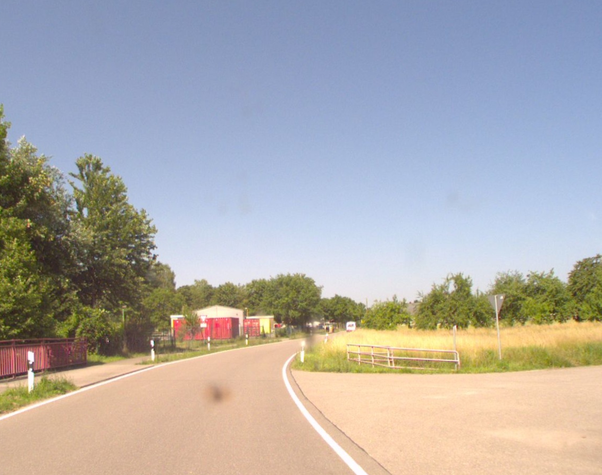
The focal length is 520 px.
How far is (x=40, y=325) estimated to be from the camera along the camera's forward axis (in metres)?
18.1

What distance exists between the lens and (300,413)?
9066 millimetres

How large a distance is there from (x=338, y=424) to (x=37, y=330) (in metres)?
14.1

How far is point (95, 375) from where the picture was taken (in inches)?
623

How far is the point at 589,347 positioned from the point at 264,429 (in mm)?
30504

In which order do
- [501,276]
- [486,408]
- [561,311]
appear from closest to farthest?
[486,408], [561,311], [501,276]

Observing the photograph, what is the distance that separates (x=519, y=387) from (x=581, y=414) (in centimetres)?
441

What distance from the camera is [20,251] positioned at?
727 inches

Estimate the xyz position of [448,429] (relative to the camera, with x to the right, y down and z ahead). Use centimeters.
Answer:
(212, 283, 782)

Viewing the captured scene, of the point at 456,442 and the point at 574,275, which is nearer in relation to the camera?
the point at 456,442

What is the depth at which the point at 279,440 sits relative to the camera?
22.3 feet

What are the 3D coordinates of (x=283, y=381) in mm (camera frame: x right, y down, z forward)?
(-595, 4199, 14928)

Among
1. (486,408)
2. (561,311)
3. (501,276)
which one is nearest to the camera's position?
(486,408)

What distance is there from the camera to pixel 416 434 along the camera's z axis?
747cm

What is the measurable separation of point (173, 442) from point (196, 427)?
1.07 metres

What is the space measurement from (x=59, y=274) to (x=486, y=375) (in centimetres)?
2172

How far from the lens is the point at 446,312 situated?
65.7 meters

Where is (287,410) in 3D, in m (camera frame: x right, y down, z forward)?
(-0.30, 3.21, 9.41)

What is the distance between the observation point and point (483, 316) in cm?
6561

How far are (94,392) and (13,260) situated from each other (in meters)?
9.00

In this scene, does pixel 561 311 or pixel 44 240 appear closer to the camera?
pixel 44 240

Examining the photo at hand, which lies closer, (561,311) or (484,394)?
(484,394)

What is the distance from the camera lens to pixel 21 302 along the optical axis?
16823 mm
